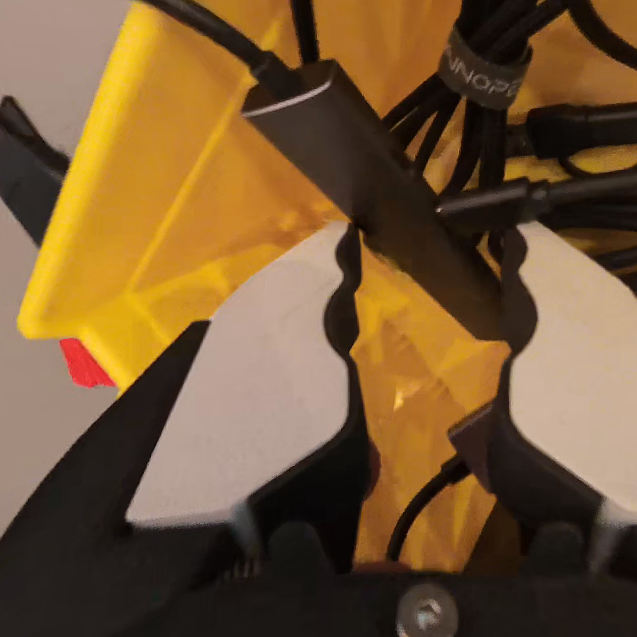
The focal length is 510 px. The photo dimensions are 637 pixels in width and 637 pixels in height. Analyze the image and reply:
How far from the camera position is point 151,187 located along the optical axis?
0.127 meters

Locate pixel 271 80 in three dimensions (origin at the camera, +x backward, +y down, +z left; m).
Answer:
(-0.088, -0.042, 0.007)

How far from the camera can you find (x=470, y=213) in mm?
109

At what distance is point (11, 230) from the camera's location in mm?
389

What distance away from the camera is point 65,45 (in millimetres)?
267

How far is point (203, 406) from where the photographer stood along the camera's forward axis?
0.272 feet

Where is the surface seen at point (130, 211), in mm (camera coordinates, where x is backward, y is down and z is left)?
(-131, -27, 42)

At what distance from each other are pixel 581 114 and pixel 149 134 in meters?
0.106

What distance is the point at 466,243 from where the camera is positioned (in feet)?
0.403

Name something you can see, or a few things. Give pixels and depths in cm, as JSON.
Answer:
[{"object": "dark grey hub", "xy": [369, 183], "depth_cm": 10.6}, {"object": "grey strap", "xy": [487, 73], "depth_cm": 9.9}, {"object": "yellow bin", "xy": [141, 183], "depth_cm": 12.4}]

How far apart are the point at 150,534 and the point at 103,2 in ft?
0.816

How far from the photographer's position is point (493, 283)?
0.137 m

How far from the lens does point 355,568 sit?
0.501ft
